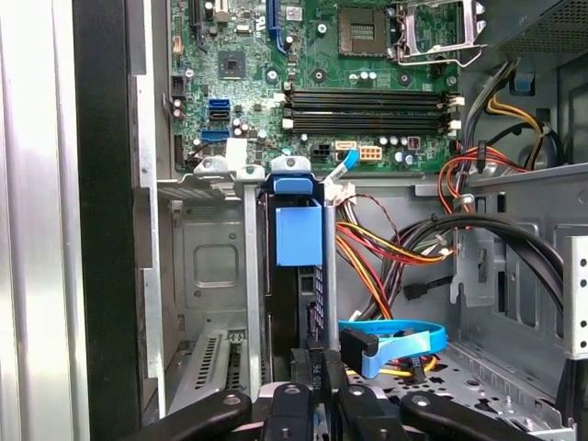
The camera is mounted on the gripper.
- Quick one: depth of point (304, 34)? (in inches) Format: JSON
- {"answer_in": 11.8}
- what's the real distance the disk near (299, 234) to point (79, 318)
(in inches) Format: JSON
- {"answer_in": 9.5}
- From where this photo was taken, how far away is the disk near (299, 234)? (in inches) Format: JSON
- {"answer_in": 6.3}
- Which one's nearer, point (520, 398) or point (177, 149)? Format: JSON
- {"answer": "point (520, 398)"}
- Can you tell how far point (79, 318) is from the camera? (in inches) Format: JSON
- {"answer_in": 11.8}
- Is point (84, 76) farther from the camera than point (523, 275)? Format: JSON
- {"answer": false}
- depth from camera for point (29, 174)
(in inches) Format: JSON
- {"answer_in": 11.5}
- How much distance lies between point (29, 174) and point (84, 76), point to point? (in inches) Format: JSON
- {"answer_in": 8.3}
